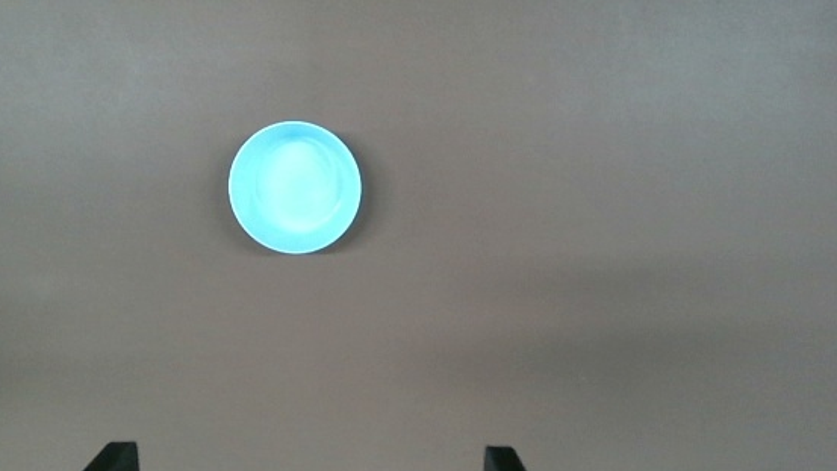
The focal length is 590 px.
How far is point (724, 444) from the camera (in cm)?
60.8
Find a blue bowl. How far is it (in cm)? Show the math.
Pixel: (294, 177)
Opposite edges: (295, 121), (295, 253)
Apparent size = 253 - 121 = 132 px
Real size ≈ 12.1 cm
Distance from the camera = focal length · real size / apparent size = 590 · 12.1 / 132 = 54.1 cm
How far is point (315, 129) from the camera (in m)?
0.531
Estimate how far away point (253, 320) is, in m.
0.590
